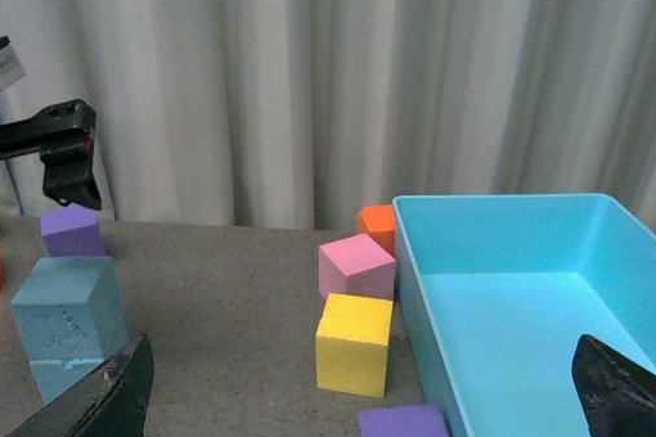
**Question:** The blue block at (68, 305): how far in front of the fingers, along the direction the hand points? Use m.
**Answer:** About 0.218 m

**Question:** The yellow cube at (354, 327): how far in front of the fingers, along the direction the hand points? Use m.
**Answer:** About 0.254 m

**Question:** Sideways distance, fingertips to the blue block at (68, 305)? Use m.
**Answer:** Left: 0.185 m

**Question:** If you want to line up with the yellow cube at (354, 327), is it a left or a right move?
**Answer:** Right

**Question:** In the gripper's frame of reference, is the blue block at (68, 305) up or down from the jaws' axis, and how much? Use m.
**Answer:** Down: 0.161 m

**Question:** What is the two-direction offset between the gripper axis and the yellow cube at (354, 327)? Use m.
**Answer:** Right: 0.027 m / down: 0.211 m

